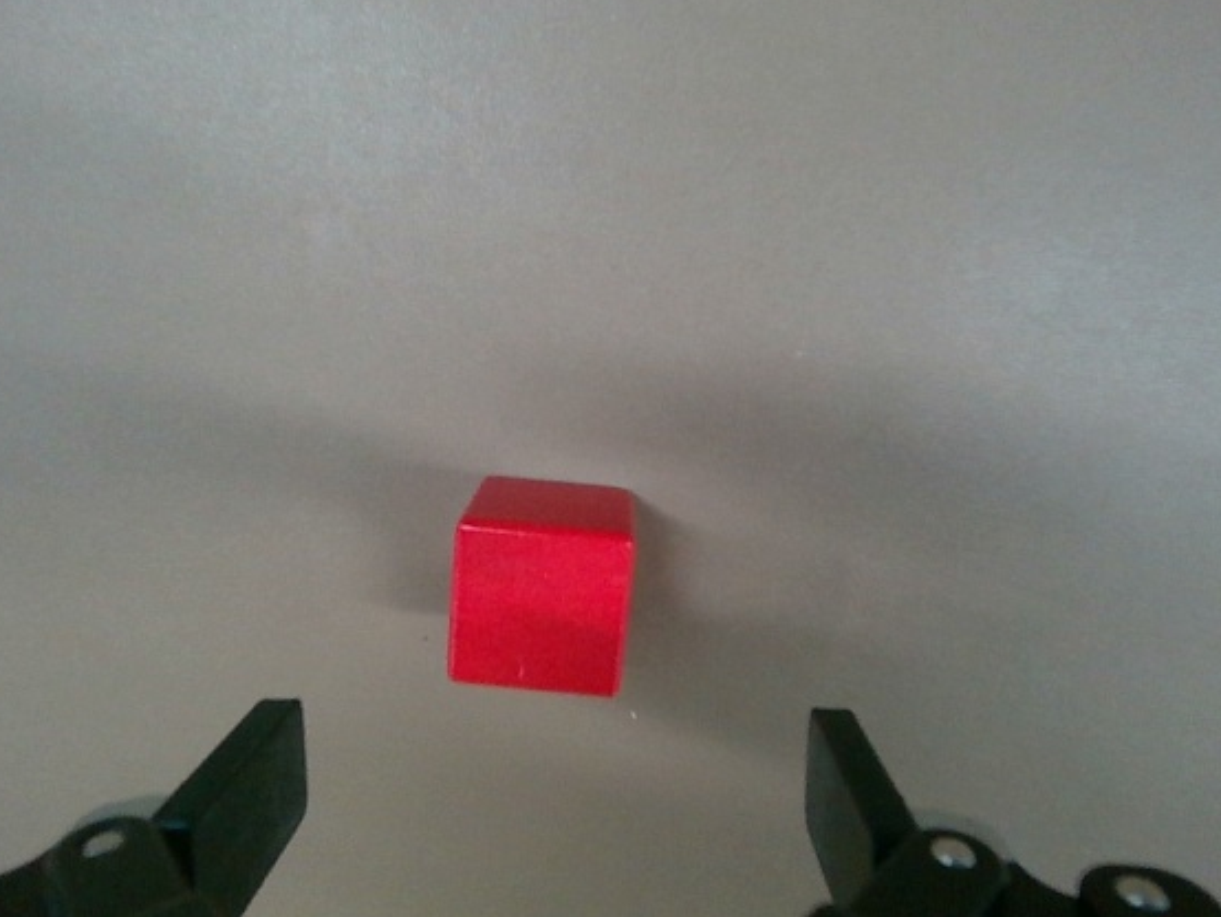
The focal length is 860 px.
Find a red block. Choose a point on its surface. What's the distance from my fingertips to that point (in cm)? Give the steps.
Where the fingertips would meet: pixel (557, 760), depth ~ 16.4 cm
Red block: pixel (543, 565), depth ~ 22.7 cm
Ahead = object depth - fingertip depth = 22.7 - 16.4 = 6.3 cm
Right of the fingertips ~ -0.8 cm
Down from the fingertips ~ -2.8 cm
Total distance = sqrt(ahead**2 + right**2 + down**2) = sqrt(6.3**2 + (-0.8)**2 + (-2.8)**2) = 6.9 cm
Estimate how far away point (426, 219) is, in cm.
25.6
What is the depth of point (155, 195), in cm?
25.5
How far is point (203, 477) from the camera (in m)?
0.27
